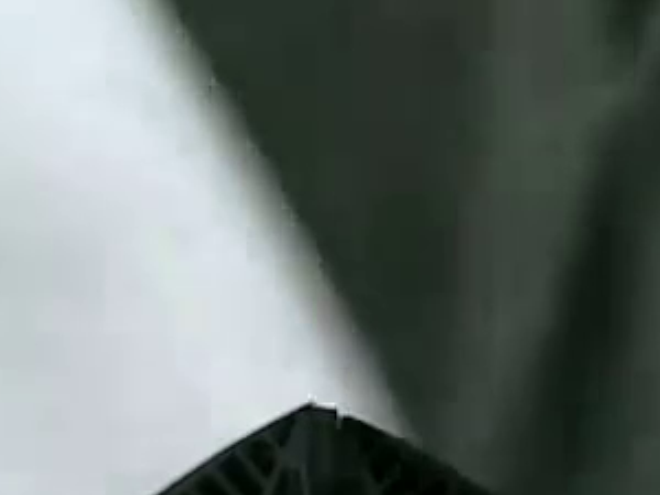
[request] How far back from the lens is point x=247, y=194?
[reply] Looks like 17.7 centimetres.
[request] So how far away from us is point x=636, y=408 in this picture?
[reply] Somewhere near 19.2 centimetres.
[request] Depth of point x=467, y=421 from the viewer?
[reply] It's about 19.1 centimetres away.
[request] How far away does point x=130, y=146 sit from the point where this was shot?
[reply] Maybe 17.5 centimetres.
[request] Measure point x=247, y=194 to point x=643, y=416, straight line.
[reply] Estimated: 8.9 centimetres.
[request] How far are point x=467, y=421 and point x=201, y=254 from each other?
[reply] It's about 6.0 centimetres.
